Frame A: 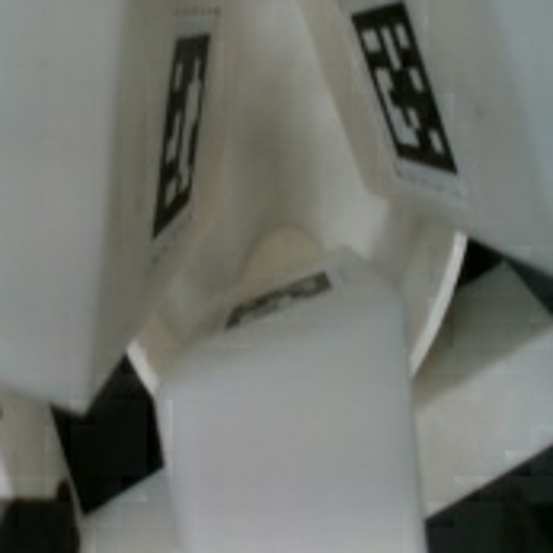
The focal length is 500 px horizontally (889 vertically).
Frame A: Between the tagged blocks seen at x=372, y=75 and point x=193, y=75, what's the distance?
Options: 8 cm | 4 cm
4 cm
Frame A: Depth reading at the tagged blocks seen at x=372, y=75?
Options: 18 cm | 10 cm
10 cm
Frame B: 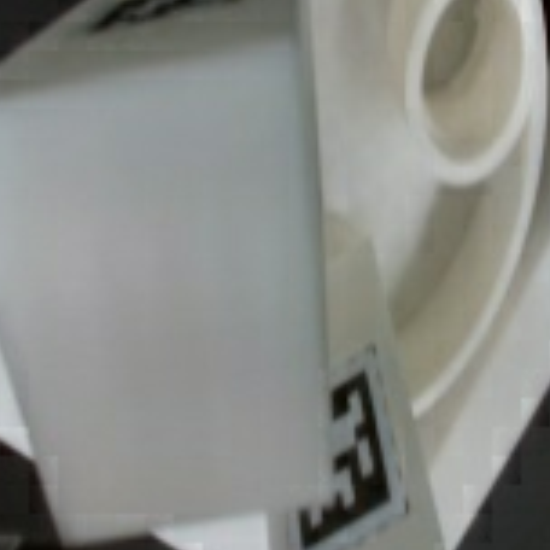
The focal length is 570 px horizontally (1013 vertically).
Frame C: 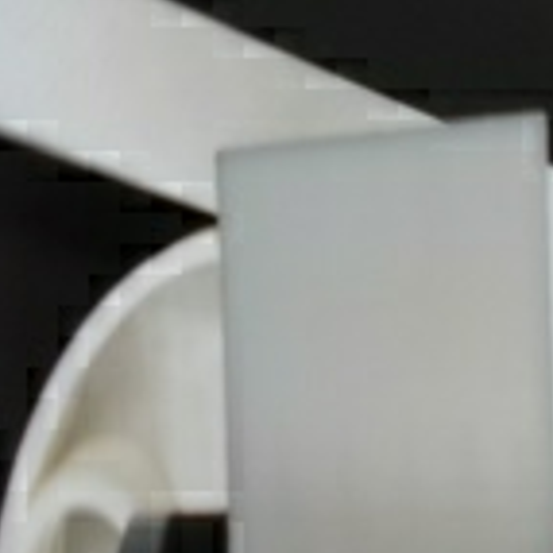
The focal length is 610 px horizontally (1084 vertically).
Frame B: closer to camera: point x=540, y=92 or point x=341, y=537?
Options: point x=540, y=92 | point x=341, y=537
point x=341, y=537
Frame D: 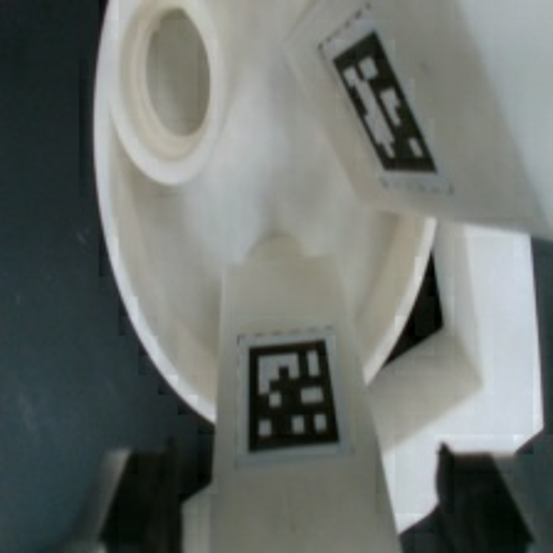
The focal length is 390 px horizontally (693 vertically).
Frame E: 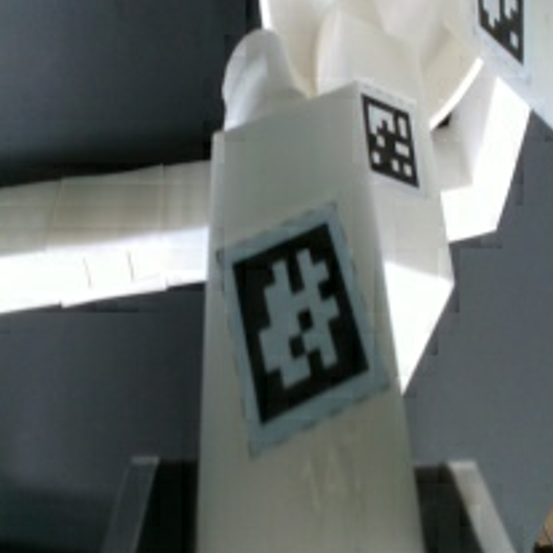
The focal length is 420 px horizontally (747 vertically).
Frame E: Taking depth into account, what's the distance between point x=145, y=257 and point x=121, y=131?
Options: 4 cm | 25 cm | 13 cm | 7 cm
4 cm
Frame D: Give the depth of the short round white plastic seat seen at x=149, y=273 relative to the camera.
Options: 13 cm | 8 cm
13 cm
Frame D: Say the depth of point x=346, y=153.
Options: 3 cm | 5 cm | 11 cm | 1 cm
11 cm
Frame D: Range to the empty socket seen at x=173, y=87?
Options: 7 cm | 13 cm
13 cm
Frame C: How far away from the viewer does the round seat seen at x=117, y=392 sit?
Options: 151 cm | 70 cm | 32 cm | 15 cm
15 cm
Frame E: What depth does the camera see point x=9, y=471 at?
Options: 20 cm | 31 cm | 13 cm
31 cm
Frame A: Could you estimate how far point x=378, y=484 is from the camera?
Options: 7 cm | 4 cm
7 cm
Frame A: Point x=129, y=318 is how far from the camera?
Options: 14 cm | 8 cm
8 cm
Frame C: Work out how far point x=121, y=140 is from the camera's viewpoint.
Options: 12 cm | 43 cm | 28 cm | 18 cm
12 cm
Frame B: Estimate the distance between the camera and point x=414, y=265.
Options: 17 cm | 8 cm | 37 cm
17 cm
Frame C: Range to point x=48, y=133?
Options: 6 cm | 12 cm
12 cm
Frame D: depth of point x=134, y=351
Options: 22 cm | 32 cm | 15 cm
15 cm
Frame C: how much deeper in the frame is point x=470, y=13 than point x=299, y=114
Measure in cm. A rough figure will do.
3 cm
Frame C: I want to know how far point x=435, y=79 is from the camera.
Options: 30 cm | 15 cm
15 cm
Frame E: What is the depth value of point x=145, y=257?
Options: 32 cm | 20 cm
20 cm
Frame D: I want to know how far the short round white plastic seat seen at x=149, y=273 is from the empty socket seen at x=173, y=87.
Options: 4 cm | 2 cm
4 cm
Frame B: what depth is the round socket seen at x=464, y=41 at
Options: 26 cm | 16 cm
16 cm
